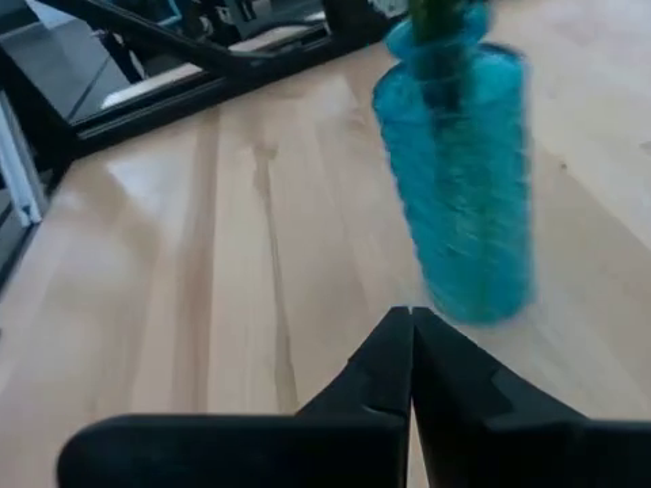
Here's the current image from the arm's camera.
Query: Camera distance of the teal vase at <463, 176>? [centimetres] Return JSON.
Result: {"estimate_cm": 14.8}
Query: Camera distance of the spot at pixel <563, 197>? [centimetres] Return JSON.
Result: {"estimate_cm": 23.7}
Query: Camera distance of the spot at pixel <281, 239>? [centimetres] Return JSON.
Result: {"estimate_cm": 29.9}
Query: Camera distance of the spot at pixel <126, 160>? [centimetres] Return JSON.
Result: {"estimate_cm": 48.0}
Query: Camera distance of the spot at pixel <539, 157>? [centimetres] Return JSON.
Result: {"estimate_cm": 26.7}
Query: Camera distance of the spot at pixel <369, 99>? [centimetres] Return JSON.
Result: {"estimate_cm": 39.6}
